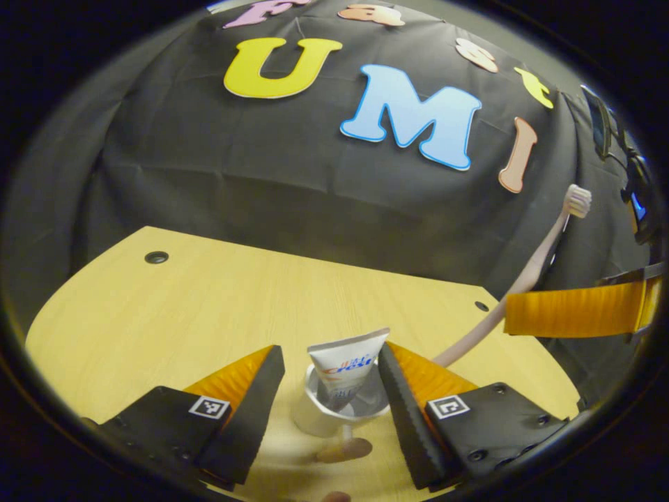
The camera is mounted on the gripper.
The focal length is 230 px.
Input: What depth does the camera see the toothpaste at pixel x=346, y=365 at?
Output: 12.4cm.
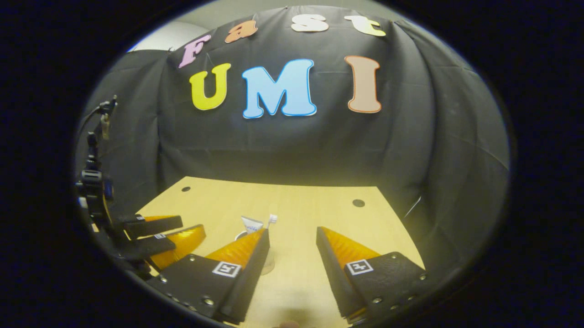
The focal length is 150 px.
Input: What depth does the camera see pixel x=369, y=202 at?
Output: 53.0cm.
